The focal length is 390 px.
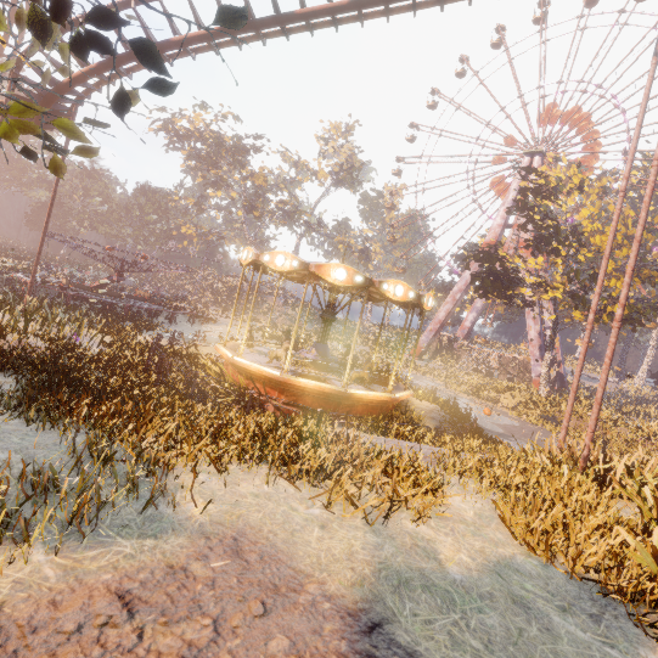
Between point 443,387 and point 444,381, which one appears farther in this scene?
point 444,381

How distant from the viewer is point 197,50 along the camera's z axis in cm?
1439

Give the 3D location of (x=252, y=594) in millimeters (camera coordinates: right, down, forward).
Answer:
(-642, 2248, 3482)

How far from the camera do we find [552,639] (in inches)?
148

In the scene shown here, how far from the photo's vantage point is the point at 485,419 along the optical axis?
2311cm

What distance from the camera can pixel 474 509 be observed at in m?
6.21

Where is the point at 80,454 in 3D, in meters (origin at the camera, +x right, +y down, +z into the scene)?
(-2.84, 1.43, 4.70)

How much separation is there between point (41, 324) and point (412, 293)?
537 inches

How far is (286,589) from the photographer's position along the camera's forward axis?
3625 mm

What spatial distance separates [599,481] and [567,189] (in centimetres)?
2534

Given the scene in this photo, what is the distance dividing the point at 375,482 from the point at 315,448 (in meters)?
1.20

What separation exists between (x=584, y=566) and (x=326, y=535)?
3339 millimetres

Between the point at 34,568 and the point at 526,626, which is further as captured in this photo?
the point at 526,626

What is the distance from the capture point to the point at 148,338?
20.4 meters

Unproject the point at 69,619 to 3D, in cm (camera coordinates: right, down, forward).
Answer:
(-178, 200, 289)

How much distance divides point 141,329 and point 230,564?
65.9 feet

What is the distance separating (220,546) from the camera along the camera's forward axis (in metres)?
3.98

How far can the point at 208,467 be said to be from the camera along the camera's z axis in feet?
18.1

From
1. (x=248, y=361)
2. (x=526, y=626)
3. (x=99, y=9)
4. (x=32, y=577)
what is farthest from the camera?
(x=248, y=361)

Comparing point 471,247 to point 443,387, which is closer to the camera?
point 443,387

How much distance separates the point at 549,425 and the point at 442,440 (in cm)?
1836

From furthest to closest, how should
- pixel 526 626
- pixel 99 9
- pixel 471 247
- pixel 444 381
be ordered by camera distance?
pixel 471 247, pixel 444 381, pixel 526 626, pixel 99 9

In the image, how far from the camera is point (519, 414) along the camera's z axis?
87.6 feet
